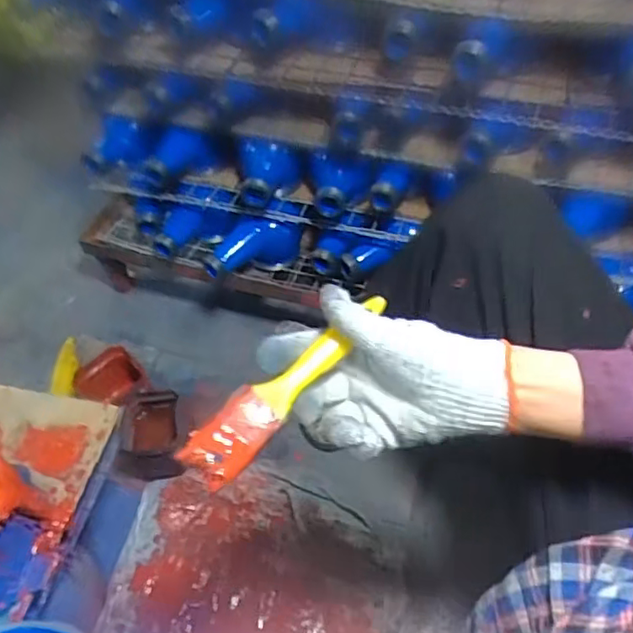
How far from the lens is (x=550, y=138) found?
0.629 m

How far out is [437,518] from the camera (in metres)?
0.748

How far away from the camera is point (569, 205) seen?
0.654 m

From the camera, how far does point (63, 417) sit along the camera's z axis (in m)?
0.615

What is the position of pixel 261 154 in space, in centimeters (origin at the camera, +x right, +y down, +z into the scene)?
(-7.4, -21.8, 81.2)

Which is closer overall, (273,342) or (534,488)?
(273,342)

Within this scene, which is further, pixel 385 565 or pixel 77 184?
pixel 77 184

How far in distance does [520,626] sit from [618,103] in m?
0.467

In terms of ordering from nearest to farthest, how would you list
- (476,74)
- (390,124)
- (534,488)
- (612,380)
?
1. (612,380)
2. (476,74)
3. (390,124)
4. (534,488)

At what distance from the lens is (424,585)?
70.5cm

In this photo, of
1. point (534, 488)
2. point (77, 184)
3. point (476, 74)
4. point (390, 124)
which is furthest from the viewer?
point (77, 184)

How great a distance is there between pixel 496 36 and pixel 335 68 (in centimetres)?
17.8

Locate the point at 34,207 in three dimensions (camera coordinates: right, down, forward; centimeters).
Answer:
(-54.9, -21.2, 117.6)

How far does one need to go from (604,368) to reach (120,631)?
60.4 cm

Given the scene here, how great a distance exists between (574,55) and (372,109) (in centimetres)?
20.2

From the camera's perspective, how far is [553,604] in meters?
0.417

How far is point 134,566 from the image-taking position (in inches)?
29.04

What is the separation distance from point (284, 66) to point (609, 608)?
59.8cm

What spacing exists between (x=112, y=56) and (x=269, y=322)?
1.424 feet

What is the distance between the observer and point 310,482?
78.4 centimetres

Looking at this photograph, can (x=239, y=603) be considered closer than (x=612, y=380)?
No

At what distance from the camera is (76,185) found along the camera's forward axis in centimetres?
111.6

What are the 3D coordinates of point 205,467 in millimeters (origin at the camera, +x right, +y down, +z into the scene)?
(-71, 97, 390)
